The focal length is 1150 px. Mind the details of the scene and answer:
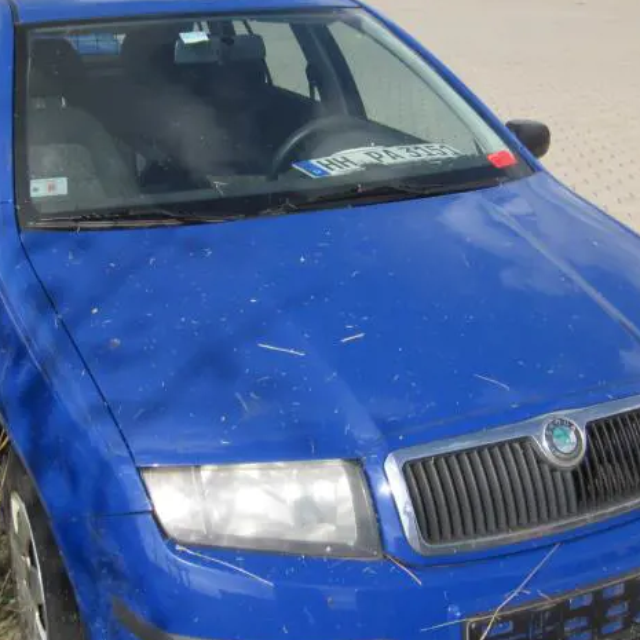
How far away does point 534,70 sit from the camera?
15859mm

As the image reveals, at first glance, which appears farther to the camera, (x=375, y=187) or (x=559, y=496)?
(x=375, y=187)

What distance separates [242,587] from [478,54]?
54.3ft

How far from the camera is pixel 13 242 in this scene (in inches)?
119

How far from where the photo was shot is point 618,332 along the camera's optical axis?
9.00 feet

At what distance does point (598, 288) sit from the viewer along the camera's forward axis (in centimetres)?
295

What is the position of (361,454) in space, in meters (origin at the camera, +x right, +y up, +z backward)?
(0.08, -0.27, -2.32)

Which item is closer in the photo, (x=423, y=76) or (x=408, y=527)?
(x=408, y=527)

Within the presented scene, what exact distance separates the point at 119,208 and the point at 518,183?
1257mm

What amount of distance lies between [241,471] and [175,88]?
1666 mm

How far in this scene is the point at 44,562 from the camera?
2.60 meters

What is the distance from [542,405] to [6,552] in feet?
5.43

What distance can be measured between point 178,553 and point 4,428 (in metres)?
0.73

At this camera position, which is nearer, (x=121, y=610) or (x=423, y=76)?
(x=121, y=610)

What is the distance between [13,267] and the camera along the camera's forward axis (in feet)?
9.65

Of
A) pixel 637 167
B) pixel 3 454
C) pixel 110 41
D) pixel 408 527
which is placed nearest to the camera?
pixel 408 527

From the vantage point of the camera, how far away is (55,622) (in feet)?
8.58

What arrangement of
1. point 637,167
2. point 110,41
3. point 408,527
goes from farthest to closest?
point 637,167 → point 110,41 → point 408,527

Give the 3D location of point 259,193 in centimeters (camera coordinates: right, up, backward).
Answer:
(-18, 37, -331)

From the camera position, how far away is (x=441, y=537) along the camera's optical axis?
231cm

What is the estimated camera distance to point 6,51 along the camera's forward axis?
11.6ft

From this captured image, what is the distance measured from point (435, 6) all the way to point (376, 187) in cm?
2817

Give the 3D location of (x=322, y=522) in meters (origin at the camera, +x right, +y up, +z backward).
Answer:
(0.01, -0.41, -2.30)
